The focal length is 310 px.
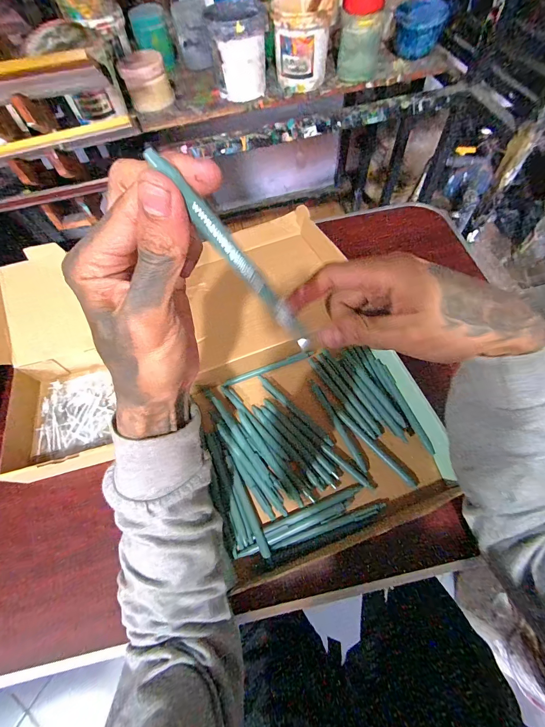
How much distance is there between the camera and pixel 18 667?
1.416 feet

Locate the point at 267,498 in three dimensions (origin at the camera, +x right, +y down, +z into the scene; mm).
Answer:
(-7, 170, 393)

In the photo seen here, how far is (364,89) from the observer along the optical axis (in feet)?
2.286

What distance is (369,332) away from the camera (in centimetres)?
21.9

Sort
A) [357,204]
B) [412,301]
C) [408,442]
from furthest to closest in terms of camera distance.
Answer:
[357,204], [408,442], [412,301]

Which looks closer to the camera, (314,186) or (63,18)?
(63,18)

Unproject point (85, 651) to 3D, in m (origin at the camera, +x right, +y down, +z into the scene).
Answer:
(-0.303, 0.466, 0.505)

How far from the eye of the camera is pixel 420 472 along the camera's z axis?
0.396 meters

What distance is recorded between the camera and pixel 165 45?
0.754 meters

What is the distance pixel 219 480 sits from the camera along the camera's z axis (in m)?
0.402

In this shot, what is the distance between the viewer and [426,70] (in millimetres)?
760

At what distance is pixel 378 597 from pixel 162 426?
0.576 metres

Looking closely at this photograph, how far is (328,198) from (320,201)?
3.9cm

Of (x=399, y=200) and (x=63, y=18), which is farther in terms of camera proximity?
(x=399, y=200)

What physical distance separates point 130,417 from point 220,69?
786 millimetres

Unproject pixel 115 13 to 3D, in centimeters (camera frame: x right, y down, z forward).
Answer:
(-31.7, -70.7, 63.1)

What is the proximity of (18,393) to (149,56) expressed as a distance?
739mm

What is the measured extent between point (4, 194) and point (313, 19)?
68.6 centimetres

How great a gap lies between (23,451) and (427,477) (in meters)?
0.533

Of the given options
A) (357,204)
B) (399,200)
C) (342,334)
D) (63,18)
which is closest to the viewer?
(342,334)

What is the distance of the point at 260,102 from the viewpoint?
2.241 ft

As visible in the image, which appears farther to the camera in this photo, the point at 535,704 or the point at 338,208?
the point at 338,208

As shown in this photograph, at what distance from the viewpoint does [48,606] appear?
48.4cm
